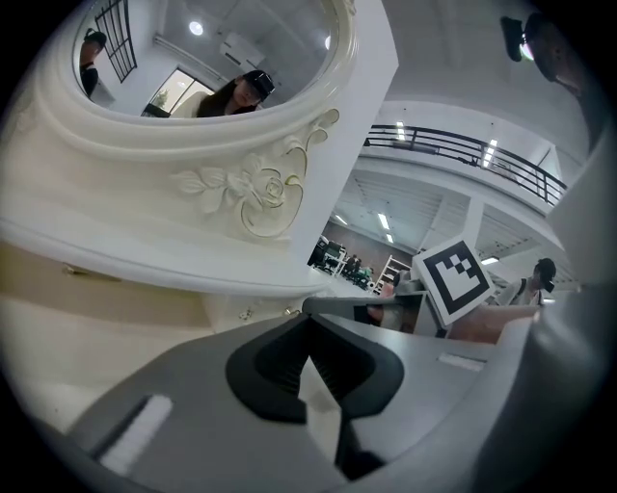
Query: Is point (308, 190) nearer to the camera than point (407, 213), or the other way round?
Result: point (308, 190)
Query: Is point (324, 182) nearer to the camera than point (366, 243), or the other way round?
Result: point (324, 182)
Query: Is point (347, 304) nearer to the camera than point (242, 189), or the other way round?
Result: point (347, 304)
